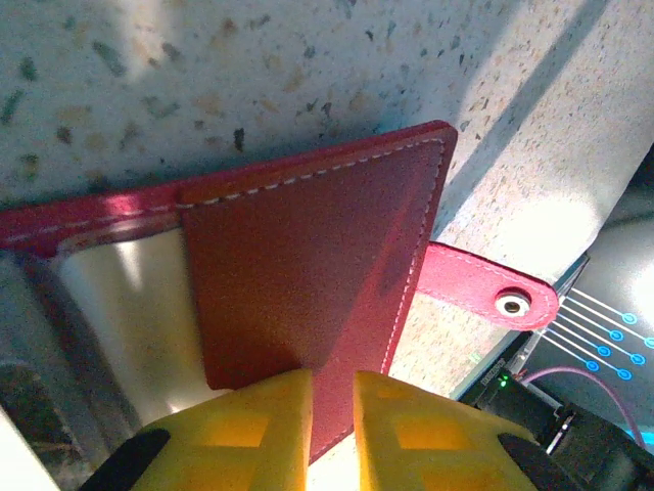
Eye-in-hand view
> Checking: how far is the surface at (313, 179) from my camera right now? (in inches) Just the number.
2.5
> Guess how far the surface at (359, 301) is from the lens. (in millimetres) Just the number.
92
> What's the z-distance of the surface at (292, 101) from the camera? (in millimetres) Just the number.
63
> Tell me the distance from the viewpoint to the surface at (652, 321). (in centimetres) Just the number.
56.6
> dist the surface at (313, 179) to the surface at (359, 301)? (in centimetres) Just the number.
3.9
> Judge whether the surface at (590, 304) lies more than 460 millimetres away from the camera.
yes
